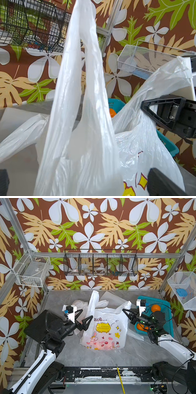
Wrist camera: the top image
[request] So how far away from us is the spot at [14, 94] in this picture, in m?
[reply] 0.583 m.
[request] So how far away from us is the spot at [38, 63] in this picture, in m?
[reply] 0.611 m.
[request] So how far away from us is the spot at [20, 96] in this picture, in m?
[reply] 0.613 m.
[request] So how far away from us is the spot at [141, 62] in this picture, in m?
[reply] 0.799 m.
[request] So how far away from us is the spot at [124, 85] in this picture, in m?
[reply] 0.864 m.
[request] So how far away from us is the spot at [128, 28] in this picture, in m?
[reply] 0.817 m.
